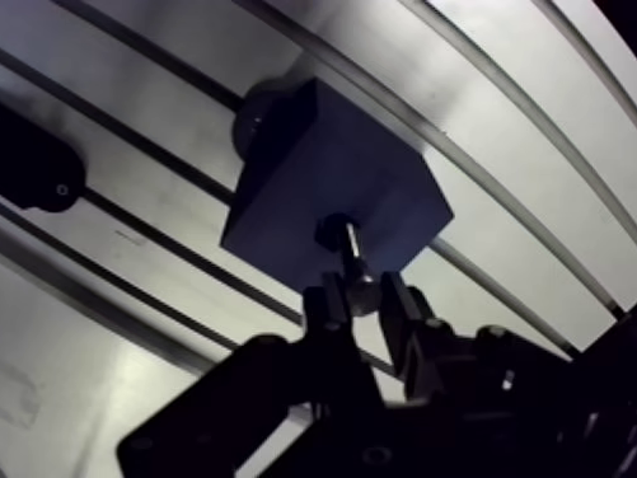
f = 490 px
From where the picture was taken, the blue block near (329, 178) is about 19.9 centimetres away.
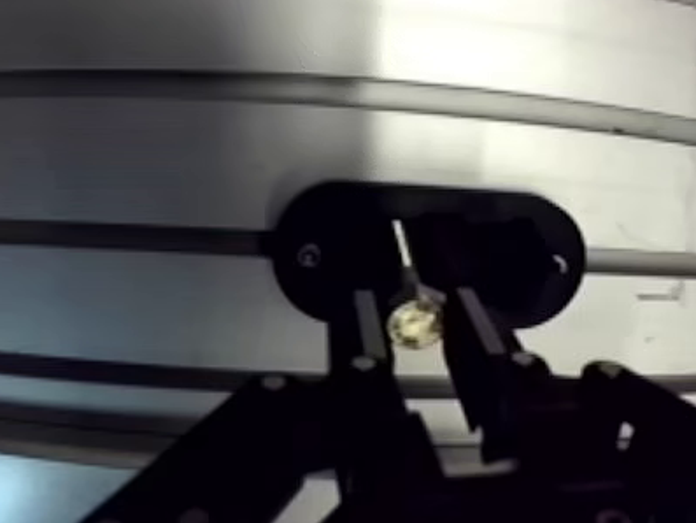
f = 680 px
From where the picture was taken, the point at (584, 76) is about 20.9 centimetres away.
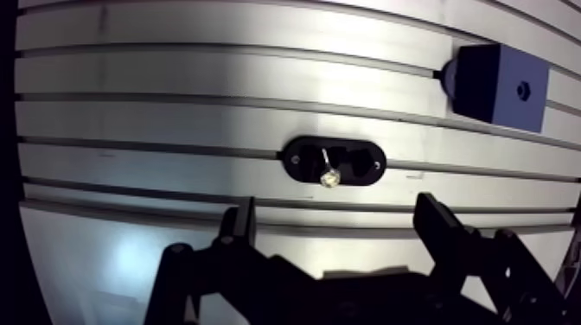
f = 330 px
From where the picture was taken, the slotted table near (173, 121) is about 31.0 centimetres away.
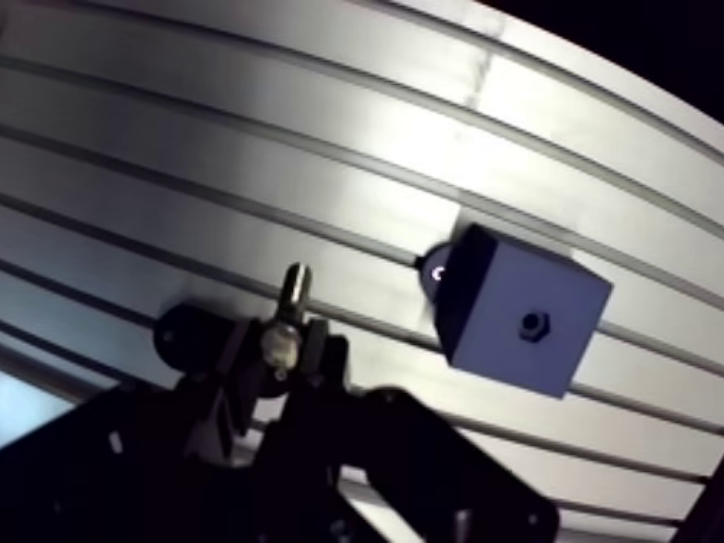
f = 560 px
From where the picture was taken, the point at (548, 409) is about 38.3 centimetres away.
